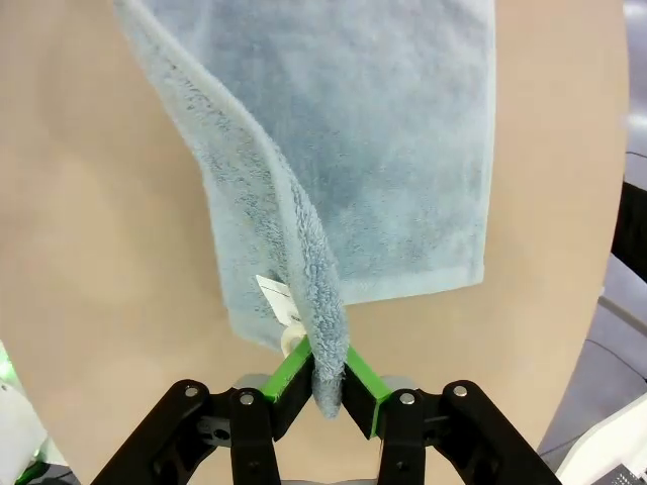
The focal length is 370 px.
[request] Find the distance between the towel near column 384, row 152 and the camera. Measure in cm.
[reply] 23.0 centimetres
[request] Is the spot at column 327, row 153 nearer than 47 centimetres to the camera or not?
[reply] Yes
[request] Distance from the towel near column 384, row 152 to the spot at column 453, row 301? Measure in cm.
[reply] 13.3 centimetres
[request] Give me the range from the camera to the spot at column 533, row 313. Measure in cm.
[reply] 30.6 centimetres
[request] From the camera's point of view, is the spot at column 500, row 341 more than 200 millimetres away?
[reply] Yes
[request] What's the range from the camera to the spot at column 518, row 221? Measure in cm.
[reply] 26.8 centimetres
